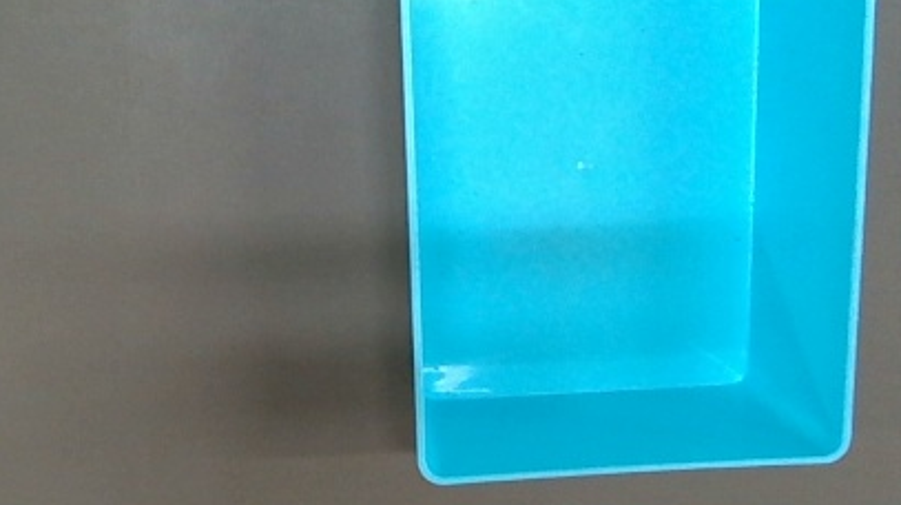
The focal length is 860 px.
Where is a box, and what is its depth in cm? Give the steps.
Pixel: (811, 158)
Edges: (408, 179), (866, 162)
Size in the image = √((866 - 408)² + (179 - 162)²) = 458 px
Physical size ≈ 25.4 cm
Depth = focal length · physical size / size in the image = 860 · 25.4 / 458 = 47.7 cm
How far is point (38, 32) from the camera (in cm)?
53.0
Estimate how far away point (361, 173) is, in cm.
54.6
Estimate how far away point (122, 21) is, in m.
0.529
